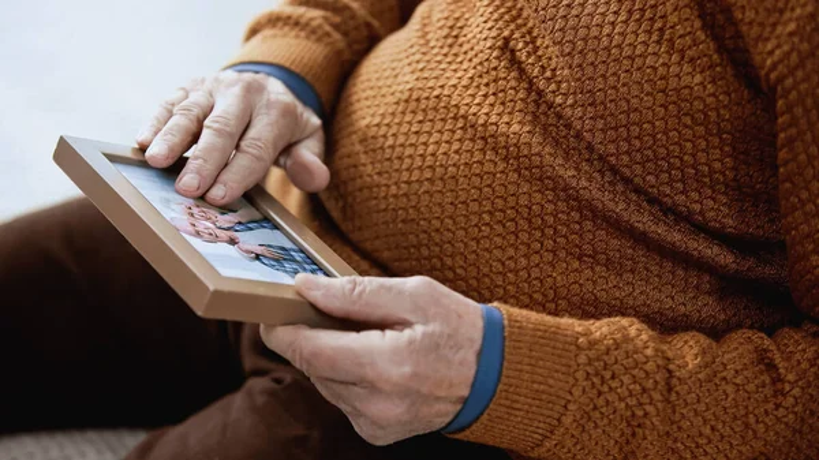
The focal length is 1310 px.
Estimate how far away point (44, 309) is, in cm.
85.5
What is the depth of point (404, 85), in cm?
84.4
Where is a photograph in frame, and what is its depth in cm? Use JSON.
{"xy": [206, 236], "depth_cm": 71.8}
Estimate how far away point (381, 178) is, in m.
0.835
